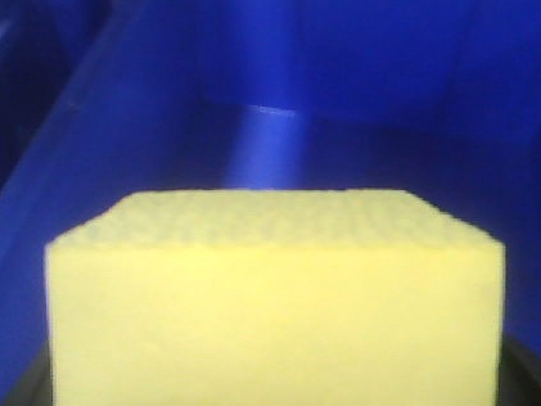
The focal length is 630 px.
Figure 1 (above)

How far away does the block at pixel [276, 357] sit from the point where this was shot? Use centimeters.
Roughly 8.0 cm.
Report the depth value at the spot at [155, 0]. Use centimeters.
43.8 cm or so.
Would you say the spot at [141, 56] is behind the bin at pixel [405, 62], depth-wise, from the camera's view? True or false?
False
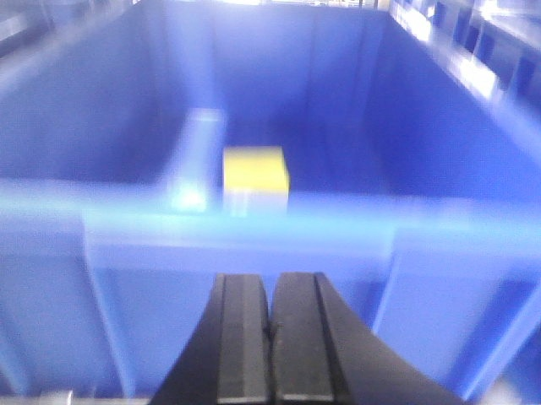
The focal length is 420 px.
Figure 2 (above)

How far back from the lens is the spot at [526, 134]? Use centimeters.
Maybe 25.9 cm.
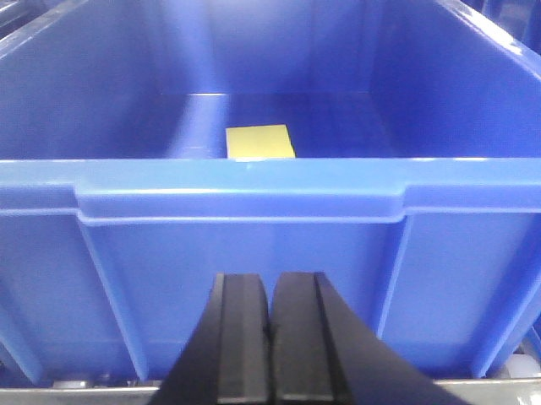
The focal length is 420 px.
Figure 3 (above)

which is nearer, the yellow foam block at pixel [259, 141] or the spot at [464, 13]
The spot at [464, 13] is in front.
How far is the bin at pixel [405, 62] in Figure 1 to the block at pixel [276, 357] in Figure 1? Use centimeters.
Close to 48.0 cm.
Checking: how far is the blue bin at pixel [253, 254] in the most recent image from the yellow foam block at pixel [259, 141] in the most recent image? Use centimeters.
Estimated: 22.5 cm.
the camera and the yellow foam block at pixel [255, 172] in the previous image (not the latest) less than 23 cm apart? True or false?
False
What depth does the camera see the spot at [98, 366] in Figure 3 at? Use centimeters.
25.2 cm from the camera.
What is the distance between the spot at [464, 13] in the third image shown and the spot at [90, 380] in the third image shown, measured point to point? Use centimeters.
I'd say 37.8 cm.
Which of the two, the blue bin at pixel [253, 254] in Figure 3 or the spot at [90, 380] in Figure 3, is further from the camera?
The spot at [90, 380] in Figure 3, by depth.
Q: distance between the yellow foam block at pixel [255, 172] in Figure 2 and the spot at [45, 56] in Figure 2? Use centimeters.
Approximately 19.4 cm.
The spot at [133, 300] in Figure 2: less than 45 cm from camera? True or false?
True
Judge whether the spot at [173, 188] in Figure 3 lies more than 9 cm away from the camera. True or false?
True
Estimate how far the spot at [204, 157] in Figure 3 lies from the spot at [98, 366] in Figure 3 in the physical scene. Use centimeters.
Around 27.0 cm.
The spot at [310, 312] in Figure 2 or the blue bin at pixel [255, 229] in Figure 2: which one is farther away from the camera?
The blue bin at pixel [255, 229] in Figure 2 sits farther back.
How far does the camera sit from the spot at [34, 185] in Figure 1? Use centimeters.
It's about 31.0 cm away.
